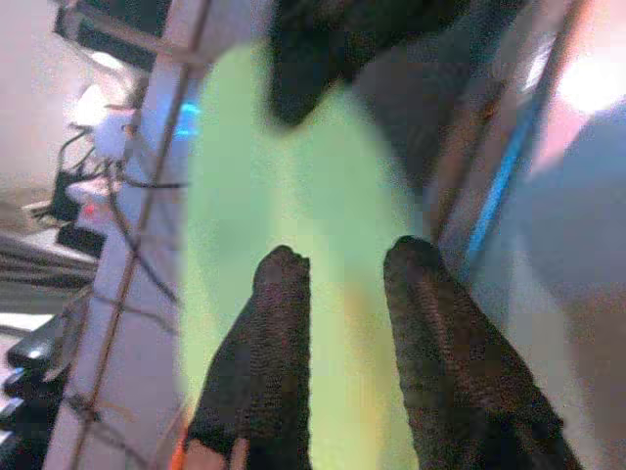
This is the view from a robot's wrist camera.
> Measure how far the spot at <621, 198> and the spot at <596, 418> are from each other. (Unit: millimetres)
Roughly 57mm.
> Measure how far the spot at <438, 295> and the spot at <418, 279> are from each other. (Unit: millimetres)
Roughly 8mm.
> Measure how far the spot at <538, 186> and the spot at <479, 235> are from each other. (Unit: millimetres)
Roughly 29mm.
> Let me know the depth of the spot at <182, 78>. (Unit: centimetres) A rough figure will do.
Somewhere near 53cm.
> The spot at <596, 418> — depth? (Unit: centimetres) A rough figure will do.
10cm from the camera.
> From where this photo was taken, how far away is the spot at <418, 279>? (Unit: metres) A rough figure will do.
I'd estimate 0.08m.
